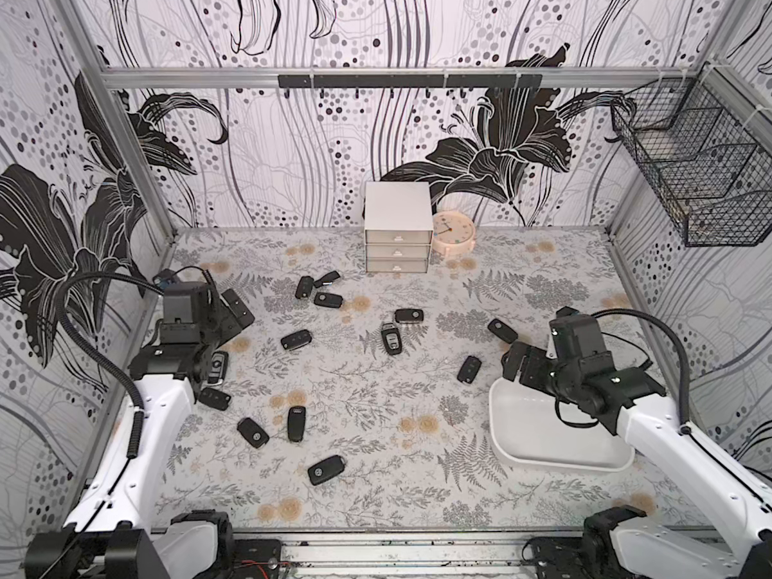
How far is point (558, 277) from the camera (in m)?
1.137
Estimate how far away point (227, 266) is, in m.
1.159
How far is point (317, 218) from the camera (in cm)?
124.8
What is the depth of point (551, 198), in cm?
120.7
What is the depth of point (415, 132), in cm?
106.6
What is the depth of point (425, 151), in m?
1.100
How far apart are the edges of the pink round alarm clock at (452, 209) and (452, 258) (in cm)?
13.9
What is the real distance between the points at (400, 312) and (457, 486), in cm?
38.6
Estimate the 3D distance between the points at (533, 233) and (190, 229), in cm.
91.7
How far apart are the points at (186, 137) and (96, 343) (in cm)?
48.1
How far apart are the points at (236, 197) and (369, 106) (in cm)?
42.0
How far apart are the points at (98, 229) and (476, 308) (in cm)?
82.4
